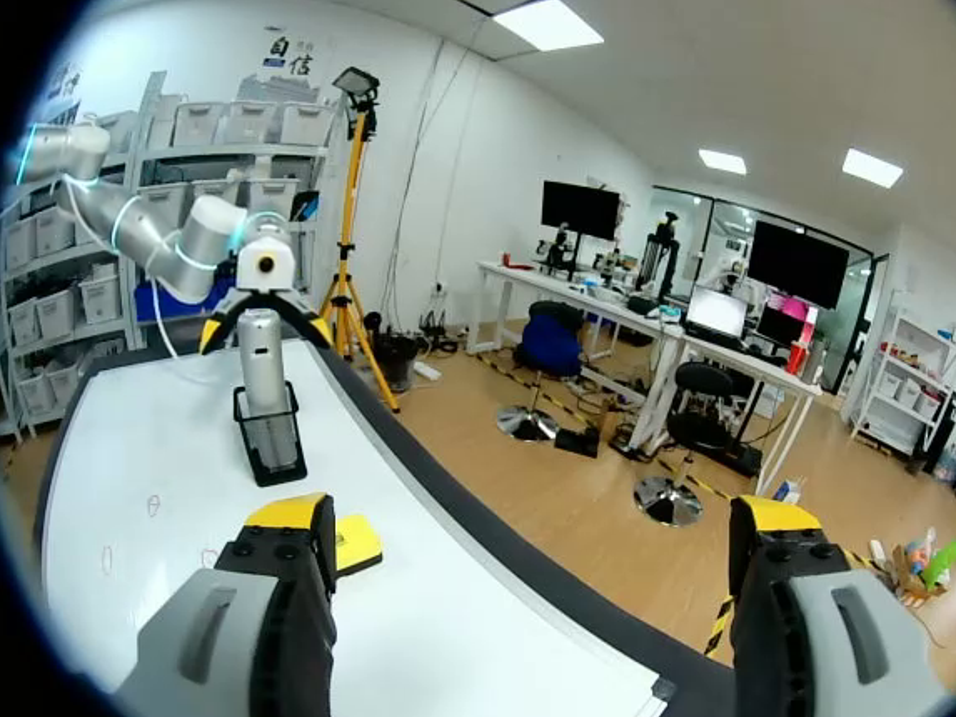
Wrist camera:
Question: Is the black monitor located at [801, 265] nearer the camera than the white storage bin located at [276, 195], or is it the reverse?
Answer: The white storage bin

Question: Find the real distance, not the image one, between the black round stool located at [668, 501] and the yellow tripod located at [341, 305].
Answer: 196.2 cm

